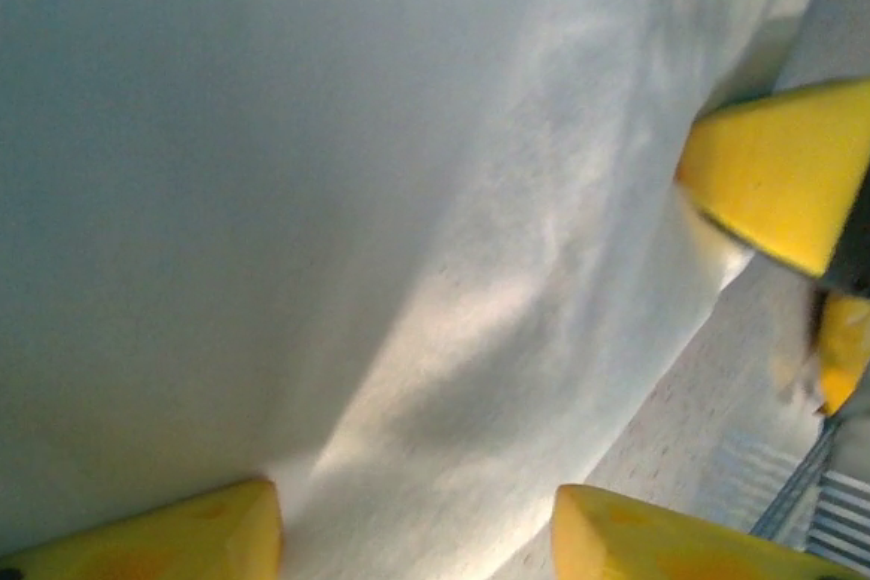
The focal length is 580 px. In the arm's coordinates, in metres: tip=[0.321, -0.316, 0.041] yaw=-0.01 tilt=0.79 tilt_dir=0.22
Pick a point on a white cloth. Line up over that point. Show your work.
White cloth: at (324, 219)
Where the gripper would land: (328, 457)
Error right in the image ≈ 0.002 m
Error up in the image ≈ 0.045 m
Image right, in the arm's axes = (cos(yaw), sin(yaw)) = (cos(-0.01), sin(-0.01)) = (1.000, -0.010)
Image up, in the arm's axes = (-sin(yaw), cos(yaw)) = (0.010, 1.000)
Move = error right · image right + error up · image up = 0.002 · (1.000, -0.010) + 0.045 · (0.010, 1.000) = (0.002, 0.045) m
New position = tip + move = (0.321, -0.316) + (0.002, 0.045) = (0.323, -0.271) m
Distance to move = √(0.002² + 0.045²) = 0.045 m
Lined up before the move (within 0.02 m)? 0.045 ≥ 0.02, so no
